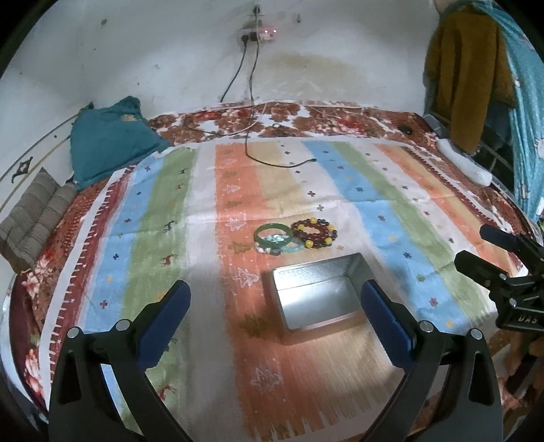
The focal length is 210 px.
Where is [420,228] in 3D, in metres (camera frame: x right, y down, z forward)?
(0.364, 0.011, 0.434)

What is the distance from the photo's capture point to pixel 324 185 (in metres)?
0.531

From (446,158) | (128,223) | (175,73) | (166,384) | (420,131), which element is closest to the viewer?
(166,384)

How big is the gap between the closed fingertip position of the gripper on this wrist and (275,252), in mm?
245

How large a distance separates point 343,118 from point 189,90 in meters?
0.783

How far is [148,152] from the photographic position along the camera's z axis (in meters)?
0.630

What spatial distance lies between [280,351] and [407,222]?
0.419 m

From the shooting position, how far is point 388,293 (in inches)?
12.10

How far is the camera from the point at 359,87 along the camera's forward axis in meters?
0.933

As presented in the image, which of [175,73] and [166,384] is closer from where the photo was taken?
[166,384]

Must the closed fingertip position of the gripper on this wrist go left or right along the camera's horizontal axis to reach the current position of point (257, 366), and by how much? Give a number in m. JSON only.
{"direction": "left", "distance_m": 0.024}

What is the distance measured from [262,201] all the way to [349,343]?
34.3 centimetres

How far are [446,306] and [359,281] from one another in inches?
8.06

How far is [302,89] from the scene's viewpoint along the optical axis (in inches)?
36.22

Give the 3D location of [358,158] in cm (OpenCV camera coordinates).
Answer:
(29.5, -23.3, 67.6)

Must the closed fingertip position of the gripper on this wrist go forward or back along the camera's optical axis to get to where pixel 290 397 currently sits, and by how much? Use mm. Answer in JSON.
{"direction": "forward", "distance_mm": 62}

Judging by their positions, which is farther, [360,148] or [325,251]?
[360,148]

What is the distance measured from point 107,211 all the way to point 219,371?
0.489 m

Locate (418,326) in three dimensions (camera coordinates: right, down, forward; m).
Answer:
(0.057, 0.040, 0.062)

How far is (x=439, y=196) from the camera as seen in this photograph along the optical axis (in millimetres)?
551

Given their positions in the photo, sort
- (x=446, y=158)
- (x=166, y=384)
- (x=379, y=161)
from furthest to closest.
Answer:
(x=446, y=158) > (x=379, y=161) > (x=166, y=384)

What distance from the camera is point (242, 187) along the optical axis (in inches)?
20.10

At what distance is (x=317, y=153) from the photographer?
2.213 feet

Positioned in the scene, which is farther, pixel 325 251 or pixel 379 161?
pixel 379 161

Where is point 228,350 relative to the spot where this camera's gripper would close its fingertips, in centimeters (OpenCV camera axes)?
(-6.2, 13.2, 10.6)

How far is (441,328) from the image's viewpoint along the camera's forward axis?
24.4 centimetres

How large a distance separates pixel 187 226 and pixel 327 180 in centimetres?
37.5
